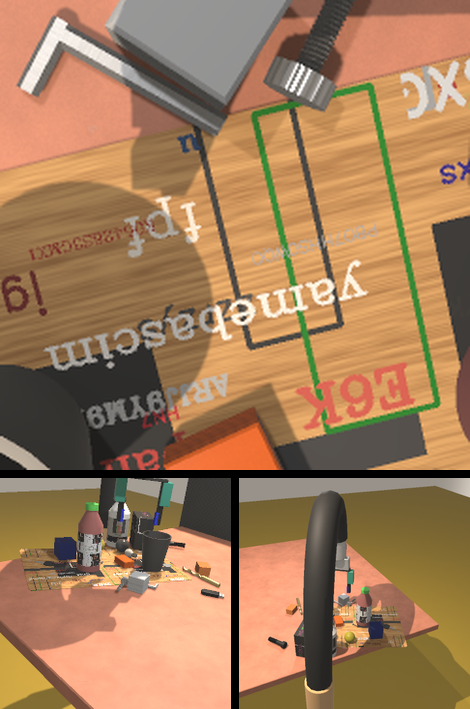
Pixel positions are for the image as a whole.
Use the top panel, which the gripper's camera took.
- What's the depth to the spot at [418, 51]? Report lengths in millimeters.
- 267 millimetres
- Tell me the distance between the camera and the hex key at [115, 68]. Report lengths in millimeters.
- 255 millimetres
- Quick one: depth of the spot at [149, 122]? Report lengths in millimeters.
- 264 millimetres
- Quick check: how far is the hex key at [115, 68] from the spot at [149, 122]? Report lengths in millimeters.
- 19 millimetres
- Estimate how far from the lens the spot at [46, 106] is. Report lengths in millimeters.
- 261 millimetres
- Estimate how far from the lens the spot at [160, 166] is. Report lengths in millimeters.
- 264 millimetres
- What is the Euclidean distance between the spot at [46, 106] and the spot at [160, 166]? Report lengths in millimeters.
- 37 millimetres
